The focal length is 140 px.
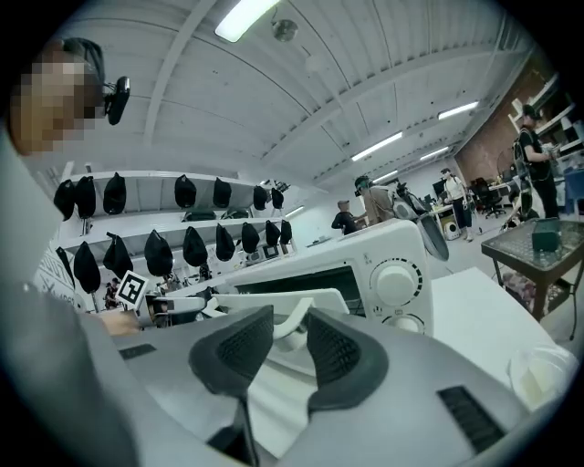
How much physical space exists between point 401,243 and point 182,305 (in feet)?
1.12

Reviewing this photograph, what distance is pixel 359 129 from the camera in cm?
220.7

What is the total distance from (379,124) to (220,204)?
3.32m

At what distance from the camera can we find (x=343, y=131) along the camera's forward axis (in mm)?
2221

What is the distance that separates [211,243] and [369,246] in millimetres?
1579

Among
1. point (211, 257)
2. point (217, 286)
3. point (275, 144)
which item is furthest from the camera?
point (211, 257)

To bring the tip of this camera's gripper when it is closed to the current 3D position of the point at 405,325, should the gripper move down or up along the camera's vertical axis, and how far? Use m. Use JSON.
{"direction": "down", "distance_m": 0.037}

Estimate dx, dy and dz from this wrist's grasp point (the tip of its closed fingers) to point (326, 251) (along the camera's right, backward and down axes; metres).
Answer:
(0.048, -0.056, -0.036)

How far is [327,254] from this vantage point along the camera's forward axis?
0.531 ft

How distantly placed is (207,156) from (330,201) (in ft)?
13.23

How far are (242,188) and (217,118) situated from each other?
109.9 centimetres

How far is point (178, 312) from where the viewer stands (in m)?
0.19

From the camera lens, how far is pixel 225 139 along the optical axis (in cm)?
168.1

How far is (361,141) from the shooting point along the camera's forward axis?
2581mm

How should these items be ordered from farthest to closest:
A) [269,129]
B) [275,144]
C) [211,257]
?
1. [211,257]
2. [275,144]
3. [269,129]

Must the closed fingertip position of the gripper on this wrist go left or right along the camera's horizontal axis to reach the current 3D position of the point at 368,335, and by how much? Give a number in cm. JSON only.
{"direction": "right", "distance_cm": 4.5}

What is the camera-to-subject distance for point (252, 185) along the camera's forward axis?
4.469 ft

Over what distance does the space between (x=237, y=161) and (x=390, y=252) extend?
8.150ft

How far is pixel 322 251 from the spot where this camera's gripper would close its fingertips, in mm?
83

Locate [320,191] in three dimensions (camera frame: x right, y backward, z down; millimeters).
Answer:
(936, -4282, -1506)

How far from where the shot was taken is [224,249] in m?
0.92

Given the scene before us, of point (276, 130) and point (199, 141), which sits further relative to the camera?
point (276, 130)

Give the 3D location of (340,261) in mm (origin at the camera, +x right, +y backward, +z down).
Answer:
(56, -151, 28)

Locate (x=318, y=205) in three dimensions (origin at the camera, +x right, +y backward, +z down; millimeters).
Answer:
(1001, -4964, -1176)

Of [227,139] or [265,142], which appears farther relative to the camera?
[265,142]

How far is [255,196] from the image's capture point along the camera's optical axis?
52.45 inches

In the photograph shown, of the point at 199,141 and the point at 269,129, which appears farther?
the point at 269,129
